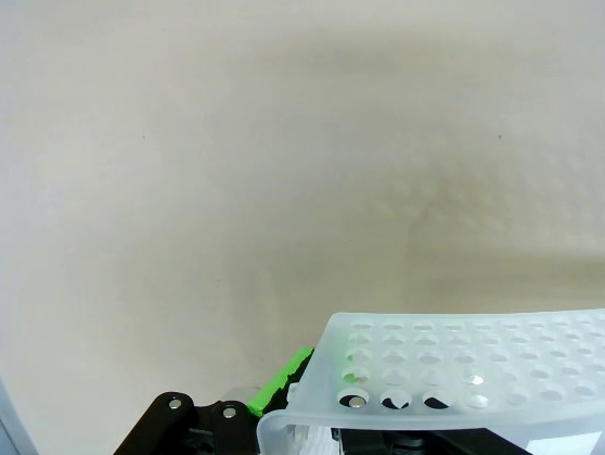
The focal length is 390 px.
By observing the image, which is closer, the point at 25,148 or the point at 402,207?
the point at 402,207

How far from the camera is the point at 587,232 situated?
0.14 meters

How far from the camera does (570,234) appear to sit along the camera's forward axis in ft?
0.48

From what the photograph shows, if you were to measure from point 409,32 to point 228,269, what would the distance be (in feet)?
0.48

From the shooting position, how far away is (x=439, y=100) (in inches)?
5.98

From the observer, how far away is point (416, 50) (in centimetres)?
14.9

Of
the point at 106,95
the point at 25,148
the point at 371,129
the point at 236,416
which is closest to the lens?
the point at 236,416

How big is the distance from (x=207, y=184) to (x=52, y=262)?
6.42 inches

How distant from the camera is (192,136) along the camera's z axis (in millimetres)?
192

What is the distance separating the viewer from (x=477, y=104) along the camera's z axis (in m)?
0.15

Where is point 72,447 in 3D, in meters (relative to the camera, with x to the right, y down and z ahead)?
(-0.263, 0.247, 0.341)

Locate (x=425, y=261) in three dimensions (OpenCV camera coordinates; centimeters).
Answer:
(5.6, 1.5, 17.2)

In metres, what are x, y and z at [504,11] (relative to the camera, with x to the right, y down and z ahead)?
(0.084, -0.091, 0.132)

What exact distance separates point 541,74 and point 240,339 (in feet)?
0.67

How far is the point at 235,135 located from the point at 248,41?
46mm

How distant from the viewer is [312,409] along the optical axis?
94mm

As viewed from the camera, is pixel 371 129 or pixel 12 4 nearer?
pixel 371 129

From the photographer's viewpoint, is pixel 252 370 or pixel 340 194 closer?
pixel 340 194

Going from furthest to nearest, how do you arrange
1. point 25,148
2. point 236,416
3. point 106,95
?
point 25,148, point 106,95, point 236,416

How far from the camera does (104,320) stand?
0.25 meters

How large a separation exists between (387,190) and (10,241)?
31.2cm

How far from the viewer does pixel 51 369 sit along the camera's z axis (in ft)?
0.99

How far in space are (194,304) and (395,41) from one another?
0.571ft
